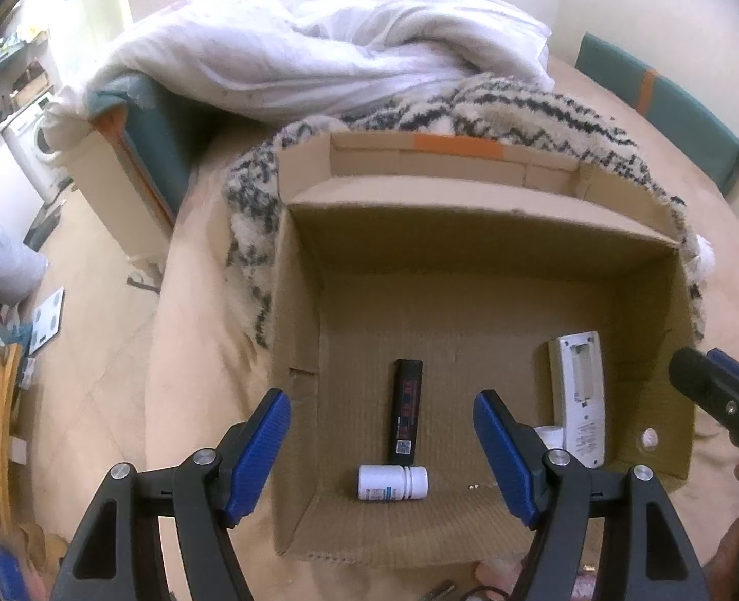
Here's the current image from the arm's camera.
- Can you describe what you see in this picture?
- An open cardboard box holding a white bottle, a slim black item, a white remote-like device and a few other small things sits on a beige-covered surface with bedding behind it, and blue-and-black gripper fingers reach in from the edges.
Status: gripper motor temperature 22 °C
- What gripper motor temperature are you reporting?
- 22 °C
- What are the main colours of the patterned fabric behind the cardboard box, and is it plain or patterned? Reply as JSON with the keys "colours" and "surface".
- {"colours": ["cream", "black"], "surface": "patterned"}
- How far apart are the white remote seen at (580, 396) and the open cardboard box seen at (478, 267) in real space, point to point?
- Roughly 13.8 cm in a straight line.
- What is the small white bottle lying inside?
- The small white bottle is lying inside the open cardboard box.
